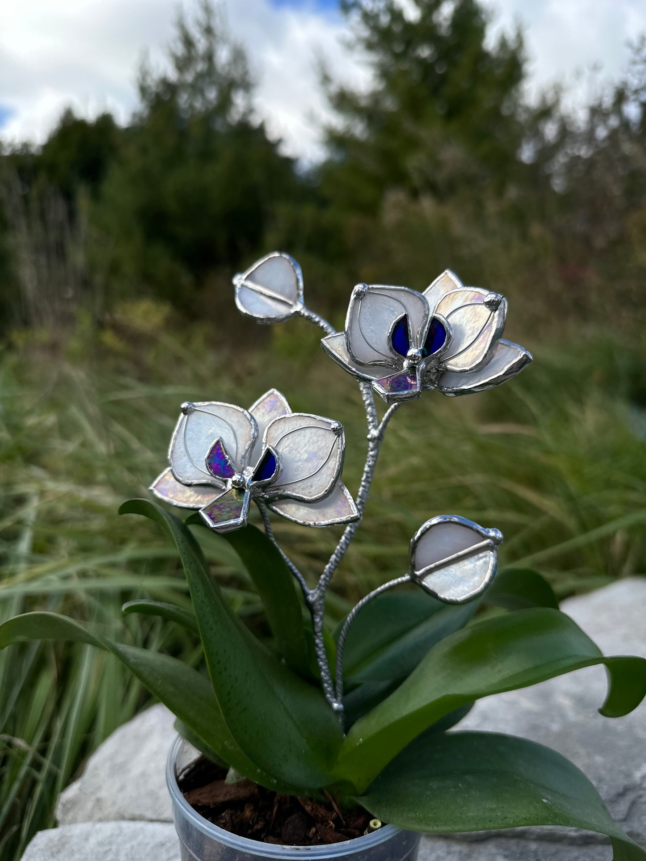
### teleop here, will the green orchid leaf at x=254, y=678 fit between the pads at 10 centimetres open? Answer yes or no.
Yes.

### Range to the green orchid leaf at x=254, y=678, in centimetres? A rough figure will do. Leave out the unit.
43

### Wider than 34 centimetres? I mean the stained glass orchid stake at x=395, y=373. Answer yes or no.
No.

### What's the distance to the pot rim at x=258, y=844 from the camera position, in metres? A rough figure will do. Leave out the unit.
0.42

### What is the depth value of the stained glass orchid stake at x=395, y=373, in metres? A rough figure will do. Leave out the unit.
0.43

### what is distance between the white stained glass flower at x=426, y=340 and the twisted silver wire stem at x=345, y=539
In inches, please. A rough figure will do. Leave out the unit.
4

